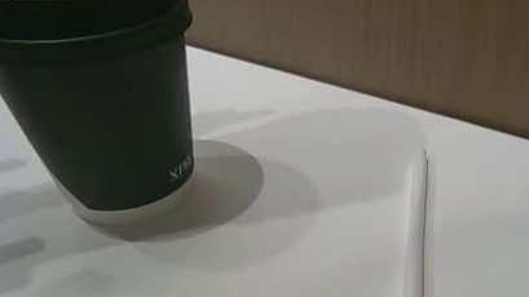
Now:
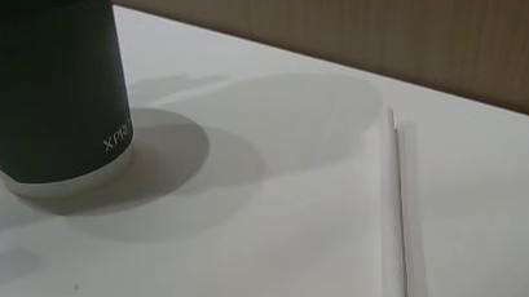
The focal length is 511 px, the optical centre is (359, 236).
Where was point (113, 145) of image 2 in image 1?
[178, 175]
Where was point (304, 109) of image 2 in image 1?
[353, 143]
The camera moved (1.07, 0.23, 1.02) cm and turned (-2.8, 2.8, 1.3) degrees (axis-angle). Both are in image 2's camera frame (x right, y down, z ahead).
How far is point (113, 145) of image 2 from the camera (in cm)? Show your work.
Same point in image 1: (178, 175)
Lens distortion: small
With the camera's turn undone = (178, 175) rotated by (2.8, -2.8, -1.3) degrees = (146, 153)
Disparity in x = 146 - 113 = 33 px
Pixels from centre = 146 - 359 = -213 px
Depth = (focal length * move right - pixels from centre * move ahead) / disparity = (511 * 1.07 - (-213) * 1.02) / 33 = (546.77 - (-217.26)) / 33 = 764.03 / 33 = 23.2 cm
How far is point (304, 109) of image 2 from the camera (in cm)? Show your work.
Same point in image 1: (353, 143)
Lens distortion: small
With the camera's turn undone = (353, 143) rotated by (2.8, -2.8, -1.3) degrees = (325, 117)
Disparity in x = 325 - 304 = 21 px
Pixels from centre = 325 - 359 = -34 px
Depth = (focal length * move right - pixels from centre * move ahead) / disparity = (511 * 1.07 - (-34) * 1.02) / 21 = (546.77 - (-34.68)) / 21 = 581.45 / 21 = 27.7 cm
